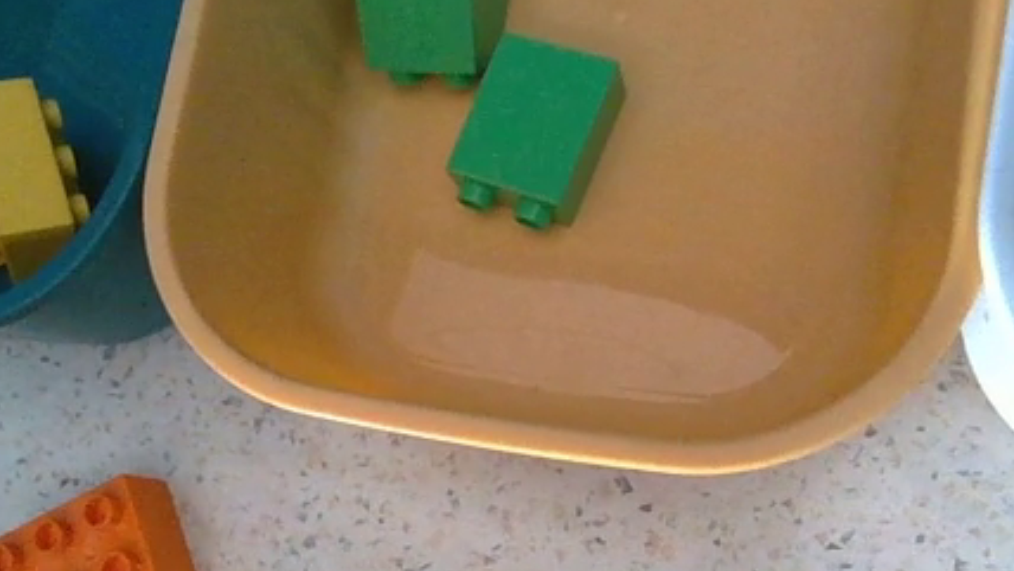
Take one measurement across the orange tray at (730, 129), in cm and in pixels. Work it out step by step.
Physical span ≈ 15.9 cm
Edge pixels: (152, 159), (979, 159)
Apparent span = 979 - 152 = 827 px
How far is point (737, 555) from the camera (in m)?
0.22
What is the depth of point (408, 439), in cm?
24.2
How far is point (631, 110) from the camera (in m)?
0.24
